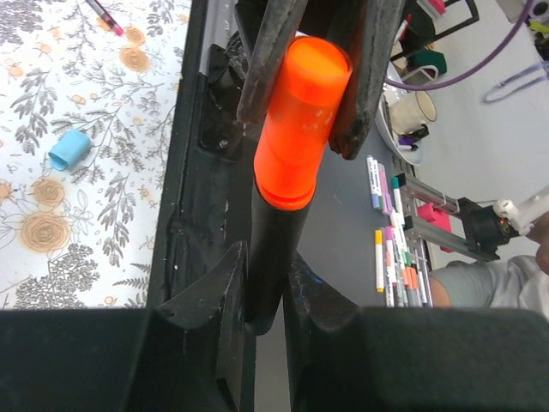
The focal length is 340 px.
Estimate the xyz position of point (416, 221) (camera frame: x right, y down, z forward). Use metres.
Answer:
(0.330, 0.028, 0.744)

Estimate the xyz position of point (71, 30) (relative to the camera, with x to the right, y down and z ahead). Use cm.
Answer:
(-24.0, -21.9, 40.7)

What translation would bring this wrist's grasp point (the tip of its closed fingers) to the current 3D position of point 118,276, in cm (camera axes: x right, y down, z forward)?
(-15.5, 5.3, 20.3)

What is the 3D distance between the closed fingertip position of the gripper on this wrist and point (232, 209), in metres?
0.32

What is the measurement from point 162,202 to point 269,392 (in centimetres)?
27.1

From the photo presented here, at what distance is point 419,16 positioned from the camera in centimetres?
158.0

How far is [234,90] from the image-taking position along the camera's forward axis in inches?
18.56

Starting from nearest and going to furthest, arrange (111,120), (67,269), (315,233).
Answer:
(67,269) → (111,120) → (315,233)

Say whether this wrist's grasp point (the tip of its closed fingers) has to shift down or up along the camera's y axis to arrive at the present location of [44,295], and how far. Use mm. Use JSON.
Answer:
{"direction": "down", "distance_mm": 62}

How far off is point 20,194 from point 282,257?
0.32 m

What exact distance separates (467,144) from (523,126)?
1.006ft

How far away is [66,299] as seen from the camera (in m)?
0.32

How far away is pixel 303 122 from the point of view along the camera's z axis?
0.07m

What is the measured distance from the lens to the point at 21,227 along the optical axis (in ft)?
1.03

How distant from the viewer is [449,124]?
91.13 inches

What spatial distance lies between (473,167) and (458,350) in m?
2.46

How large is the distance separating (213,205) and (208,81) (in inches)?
7.68

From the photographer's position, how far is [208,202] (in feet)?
1.48

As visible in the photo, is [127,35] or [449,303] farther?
[449,303]

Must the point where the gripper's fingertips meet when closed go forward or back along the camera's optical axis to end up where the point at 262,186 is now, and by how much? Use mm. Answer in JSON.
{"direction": "back", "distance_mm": 56}

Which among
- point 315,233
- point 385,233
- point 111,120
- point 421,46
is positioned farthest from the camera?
point 421,46

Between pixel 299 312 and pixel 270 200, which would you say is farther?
pixel 270 200

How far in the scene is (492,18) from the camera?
2302 mm

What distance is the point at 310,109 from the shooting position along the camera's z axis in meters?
0.07

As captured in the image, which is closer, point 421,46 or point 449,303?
point 449,303

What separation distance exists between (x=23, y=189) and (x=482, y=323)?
0.39 metres

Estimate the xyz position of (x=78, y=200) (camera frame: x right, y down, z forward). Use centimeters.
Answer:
(-19.9, -0.9, 35.2)
